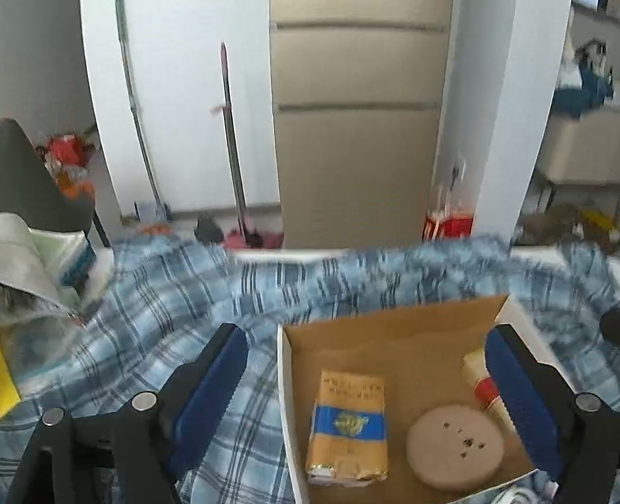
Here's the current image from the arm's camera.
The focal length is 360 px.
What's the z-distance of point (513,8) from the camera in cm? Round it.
84
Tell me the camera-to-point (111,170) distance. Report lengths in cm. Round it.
162
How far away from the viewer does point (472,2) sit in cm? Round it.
109
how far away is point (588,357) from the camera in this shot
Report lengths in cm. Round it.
29
